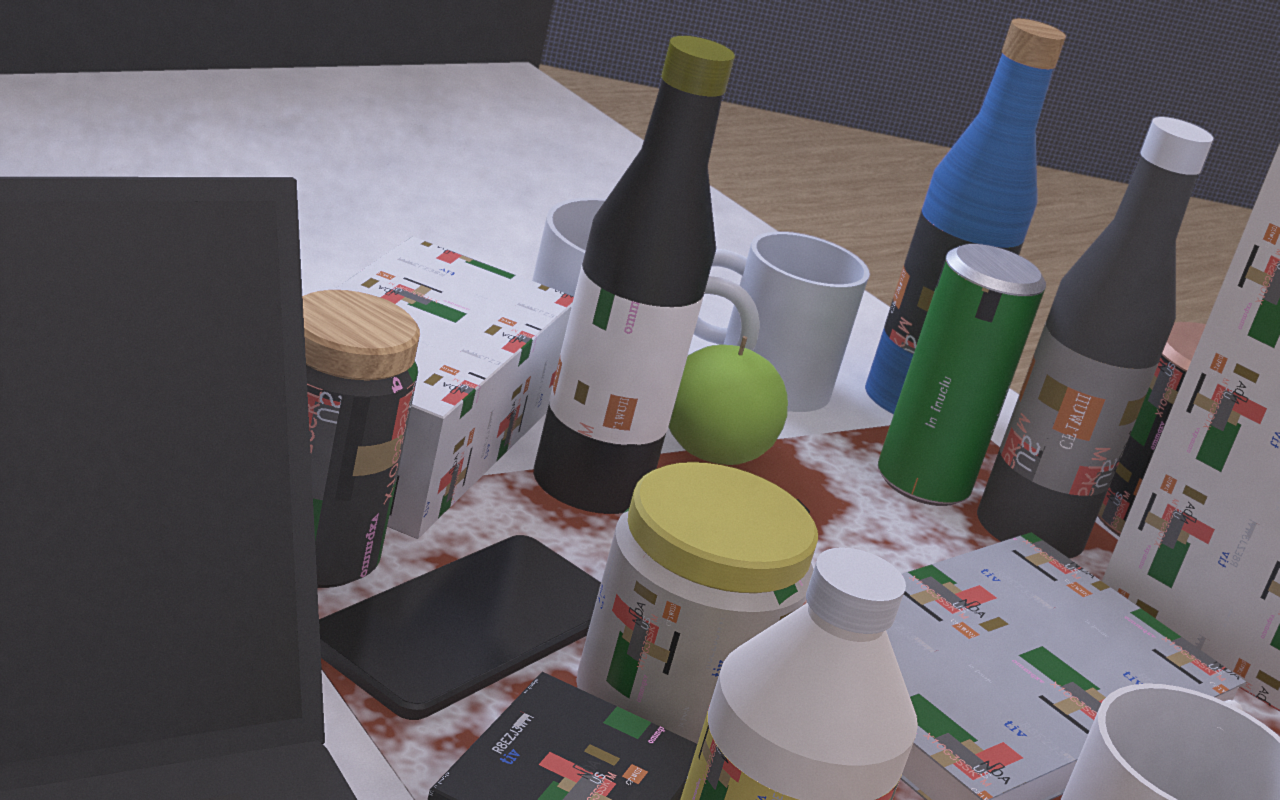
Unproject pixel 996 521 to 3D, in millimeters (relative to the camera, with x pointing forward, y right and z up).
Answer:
(1031, 187, -64)

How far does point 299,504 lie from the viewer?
2.429 ft

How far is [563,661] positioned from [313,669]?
0.14 metres

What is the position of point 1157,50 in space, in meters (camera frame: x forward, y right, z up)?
(3.501, 0.924, 0.624)

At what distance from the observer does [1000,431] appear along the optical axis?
115.1cm

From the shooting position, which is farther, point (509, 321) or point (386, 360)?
point (509, 321)

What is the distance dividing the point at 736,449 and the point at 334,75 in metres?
0.55

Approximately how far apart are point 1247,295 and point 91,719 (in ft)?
1.79

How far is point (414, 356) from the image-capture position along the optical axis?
0.82 m

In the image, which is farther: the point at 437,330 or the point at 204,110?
the point at 204,110

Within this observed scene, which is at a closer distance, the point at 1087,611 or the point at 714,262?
the point at 1087,611

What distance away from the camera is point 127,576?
0.70 meters

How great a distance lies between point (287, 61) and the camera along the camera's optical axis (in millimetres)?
1404

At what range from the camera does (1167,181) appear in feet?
3.10

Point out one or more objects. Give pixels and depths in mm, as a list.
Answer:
- mug [796,309]: 1080 mm
- jar [355,423]: 808 mm

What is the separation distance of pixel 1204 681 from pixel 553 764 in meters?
0.35

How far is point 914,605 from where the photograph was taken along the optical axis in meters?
0.92

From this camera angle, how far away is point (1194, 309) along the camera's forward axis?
312.9 cm
